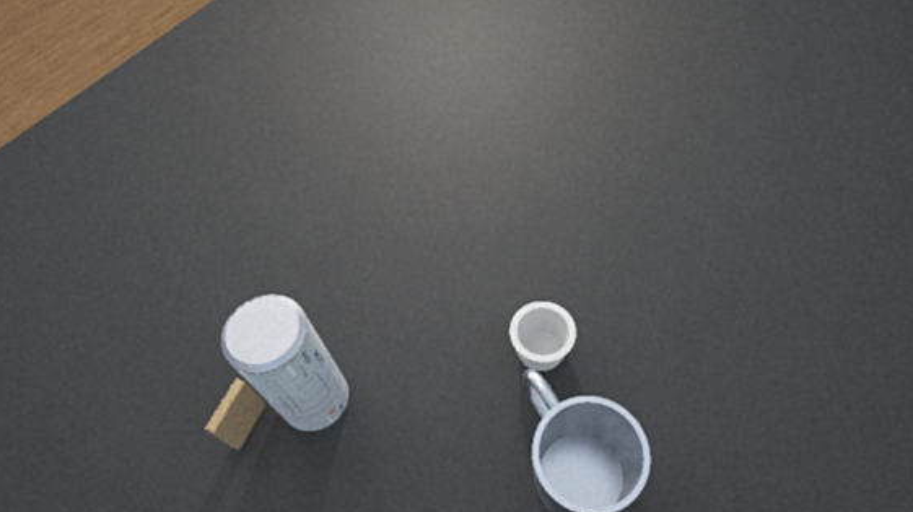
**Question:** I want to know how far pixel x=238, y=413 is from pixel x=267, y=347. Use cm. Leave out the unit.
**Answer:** 11

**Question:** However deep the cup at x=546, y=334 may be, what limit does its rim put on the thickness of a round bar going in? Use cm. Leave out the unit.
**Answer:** 4

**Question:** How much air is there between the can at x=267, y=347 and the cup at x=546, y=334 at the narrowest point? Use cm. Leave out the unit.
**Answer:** 13

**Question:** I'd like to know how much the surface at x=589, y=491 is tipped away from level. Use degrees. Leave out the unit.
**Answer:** 0

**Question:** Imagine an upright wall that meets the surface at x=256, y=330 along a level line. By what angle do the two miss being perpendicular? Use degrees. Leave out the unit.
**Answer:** 0

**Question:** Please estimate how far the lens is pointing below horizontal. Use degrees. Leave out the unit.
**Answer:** 59

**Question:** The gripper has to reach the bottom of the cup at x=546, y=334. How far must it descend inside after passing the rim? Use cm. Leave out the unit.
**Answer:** 3

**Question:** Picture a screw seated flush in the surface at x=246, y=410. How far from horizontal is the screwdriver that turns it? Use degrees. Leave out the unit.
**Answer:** 0

